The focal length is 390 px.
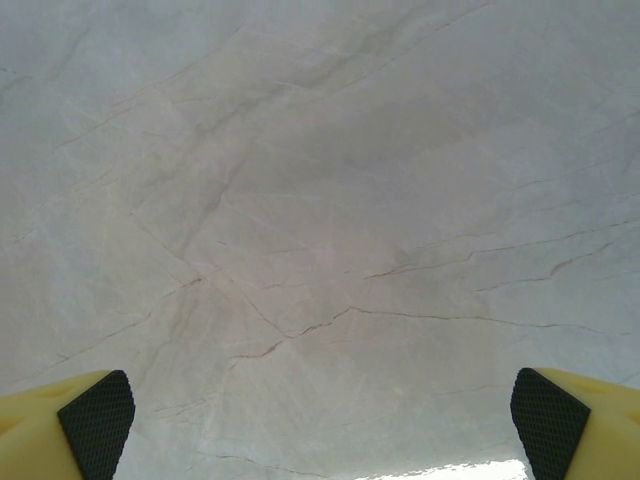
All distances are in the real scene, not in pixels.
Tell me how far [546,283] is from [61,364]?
26.2 cm

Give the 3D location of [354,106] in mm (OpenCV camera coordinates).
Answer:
(20, -68, 199)

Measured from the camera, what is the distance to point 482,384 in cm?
17.5

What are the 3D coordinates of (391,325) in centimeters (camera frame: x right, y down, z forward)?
(3.6, 4.0, 18.6)

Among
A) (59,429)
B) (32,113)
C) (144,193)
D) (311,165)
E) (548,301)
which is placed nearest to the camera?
(59,429)

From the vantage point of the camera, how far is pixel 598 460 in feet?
0.216

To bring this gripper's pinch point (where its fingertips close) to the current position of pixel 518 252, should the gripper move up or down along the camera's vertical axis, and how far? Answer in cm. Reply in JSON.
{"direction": "up", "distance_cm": 3.0}

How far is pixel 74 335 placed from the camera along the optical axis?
8.92 inches

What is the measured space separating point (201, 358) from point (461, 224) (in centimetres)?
14.8

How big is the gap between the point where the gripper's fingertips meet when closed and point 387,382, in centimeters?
10.2

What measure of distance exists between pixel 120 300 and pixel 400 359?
0.513 ft

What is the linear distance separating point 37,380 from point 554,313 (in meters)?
0.280

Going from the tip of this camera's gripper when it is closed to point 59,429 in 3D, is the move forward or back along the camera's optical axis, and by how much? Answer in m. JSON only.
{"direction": "back", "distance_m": 0.023}

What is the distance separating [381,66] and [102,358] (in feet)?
0.721

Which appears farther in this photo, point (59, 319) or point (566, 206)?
point (59, 319)

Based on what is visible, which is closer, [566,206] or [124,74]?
[566,206]

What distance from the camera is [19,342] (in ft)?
0.772

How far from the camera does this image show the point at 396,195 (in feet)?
0.625

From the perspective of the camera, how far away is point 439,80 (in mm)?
190

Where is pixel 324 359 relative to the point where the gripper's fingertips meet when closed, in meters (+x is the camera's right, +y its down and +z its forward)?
(0.003, 0.023, 0.099)

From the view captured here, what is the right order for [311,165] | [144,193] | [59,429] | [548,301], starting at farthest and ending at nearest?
[144,193] > [311,165] > [548,301] > [59,429]

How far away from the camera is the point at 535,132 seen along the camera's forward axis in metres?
0.178

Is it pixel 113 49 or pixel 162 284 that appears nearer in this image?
pixel 162 284

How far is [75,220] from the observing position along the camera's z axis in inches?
9.17

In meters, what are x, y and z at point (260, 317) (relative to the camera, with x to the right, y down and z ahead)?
(-0.028, 0.039, 0.201)

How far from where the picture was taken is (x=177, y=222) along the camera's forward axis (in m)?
0.217

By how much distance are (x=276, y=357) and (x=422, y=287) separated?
0.080 metres
